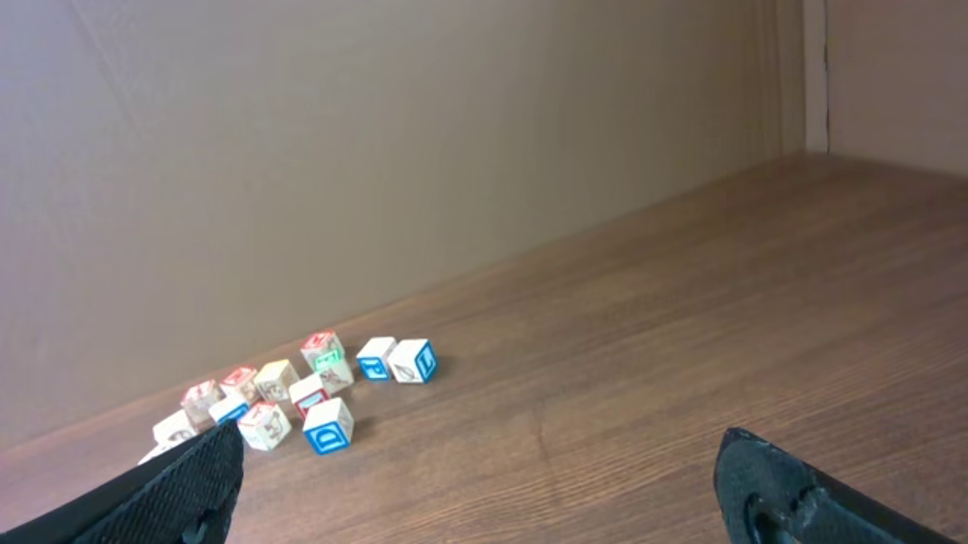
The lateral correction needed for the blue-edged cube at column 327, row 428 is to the left.
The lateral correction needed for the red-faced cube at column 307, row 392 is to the left.
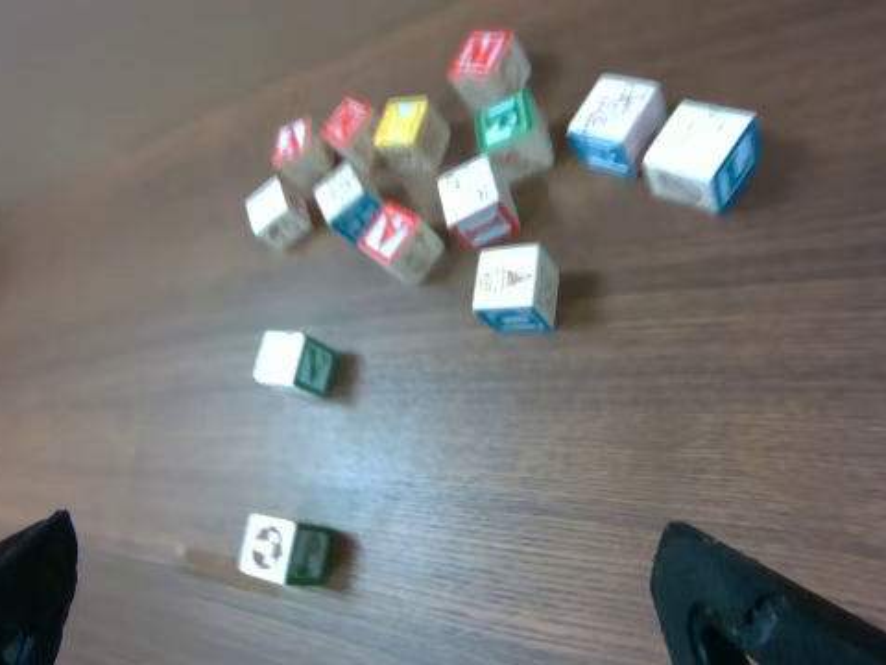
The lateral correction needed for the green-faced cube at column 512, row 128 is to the right.
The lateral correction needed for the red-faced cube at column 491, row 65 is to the right.
